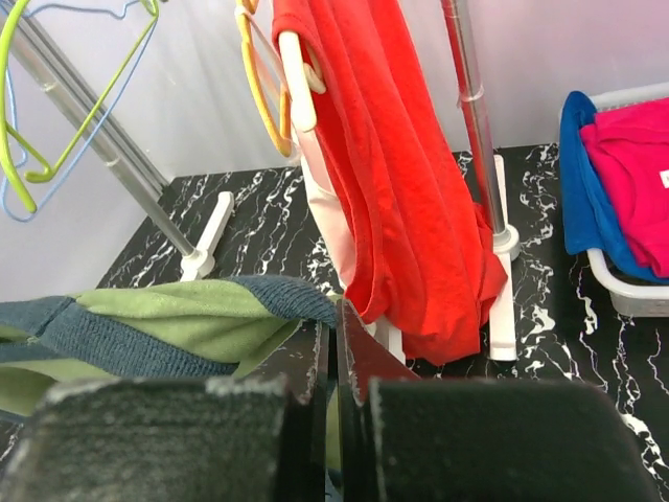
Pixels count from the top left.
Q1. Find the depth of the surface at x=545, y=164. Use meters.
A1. Approximately 0.675 meters

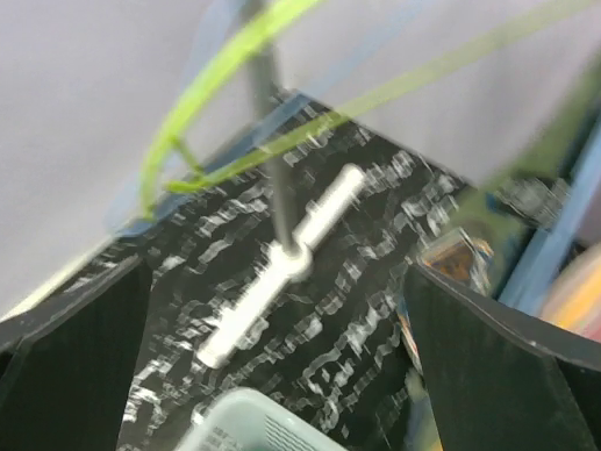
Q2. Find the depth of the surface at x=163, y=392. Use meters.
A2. Approximately 0.590 meters

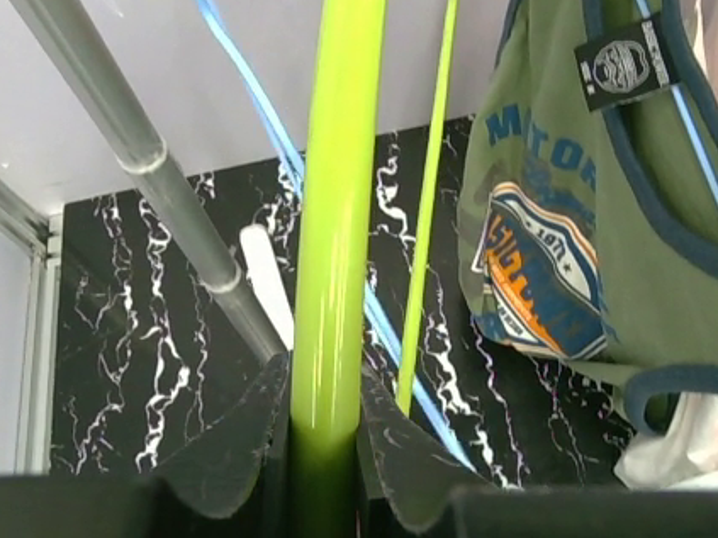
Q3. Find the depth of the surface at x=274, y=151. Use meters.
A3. Approximately 0.752 meters

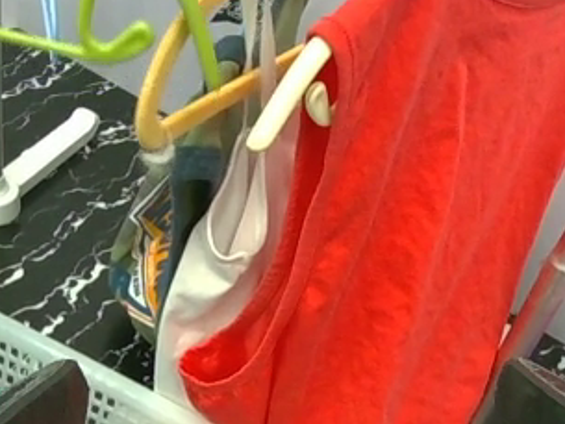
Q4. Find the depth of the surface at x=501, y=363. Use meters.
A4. Approximately 0.558 meters

